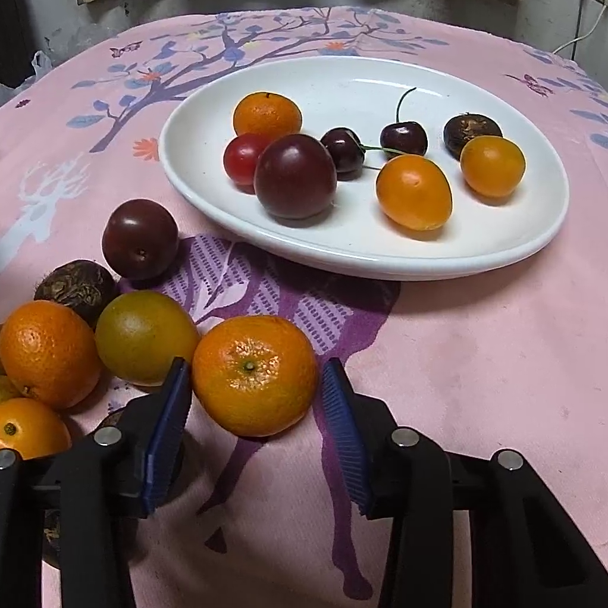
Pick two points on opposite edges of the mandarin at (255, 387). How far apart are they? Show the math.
True span ≈ 4.1 cm
Edge pixels: (252, 315), (258, 438)
Apparent span = √((258 - 252)² + (438 - 315)²) = 123 px
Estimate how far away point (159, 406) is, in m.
0.090
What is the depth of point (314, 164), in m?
0.158
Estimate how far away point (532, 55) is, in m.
0.385
